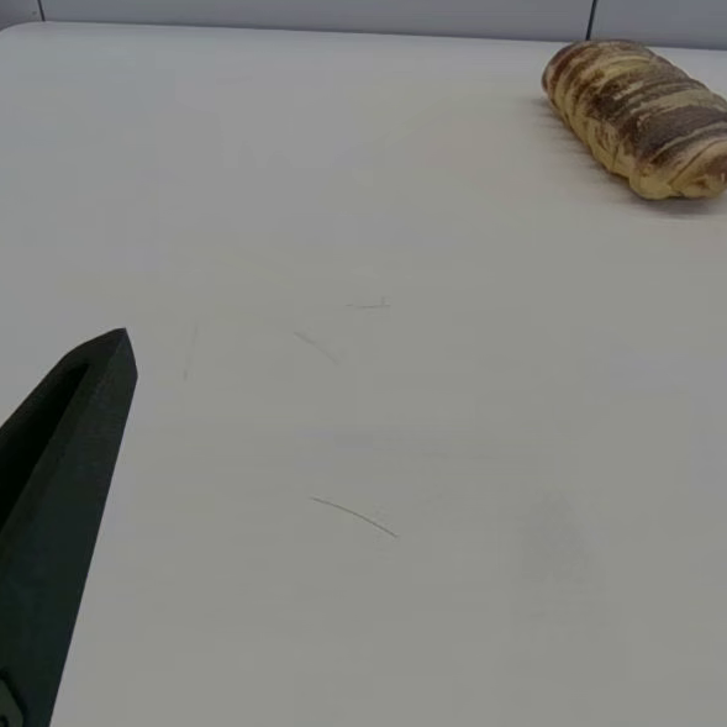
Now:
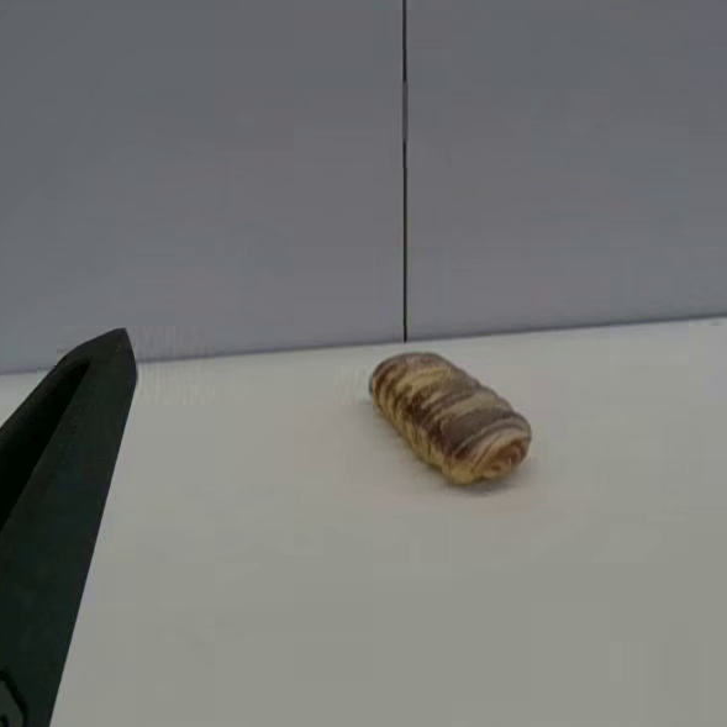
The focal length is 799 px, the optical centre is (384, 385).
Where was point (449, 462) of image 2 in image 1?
[642, 169]
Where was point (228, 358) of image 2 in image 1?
[371, 38]
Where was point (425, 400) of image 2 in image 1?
[620, 90]
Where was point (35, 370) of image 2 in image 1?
[147, 26]
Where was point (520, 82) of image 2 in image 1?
out of view
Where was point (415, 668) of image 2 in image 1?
[579, 394]
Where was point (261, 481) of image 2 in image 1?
[400, 167]
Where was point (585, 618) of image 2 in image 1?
out of view
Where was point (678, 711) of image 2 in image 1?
out of view
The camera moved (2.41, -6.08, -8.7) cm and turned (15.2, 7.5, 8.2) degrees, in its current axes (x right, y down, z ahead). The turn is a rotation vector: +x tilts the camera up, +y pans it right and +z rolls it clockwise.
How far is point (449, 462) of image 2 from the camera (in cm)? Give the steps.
Match in image 1: (642, 169)
Lens distortion: small
Corrected for the turn = (642, 169) rotated by (-15.2, -7.5, -8.2) degrees = (507, 364)
Disparity in y = 364 - 462 = -98 px
Pixels from centre = 364 - 385 = -21 px
Depth = (focal length · move down - pixels from centre · move ahead) / disparity = (799 · (-6.08) - (-21) · (-8.7)) / (-98) = (-4857.92 - 182.7) / (-98) = -5040.62 / (-98) = 51.4 cm
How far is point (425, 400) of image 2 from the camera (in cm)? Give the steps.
Match in image 1: (620, 90)
Lens distortion: small
Corrected for the turn = (620, 90) rotated by (-15.2, -7.5, -8.2) degrees = (473, 298)
Disparity in y = 298 - 400 = -102 px
Pixels from centre = 298 - 385 = -87 px
Depth = (focal length · move down - pixels from centre · move ahead) / disparity = (799 · (-6.08) - (-87) · (-8.7)) / (-102) = (-4857.92 - 756.9) / (-102) = -5614.82 / (-102) = 55.0 cm
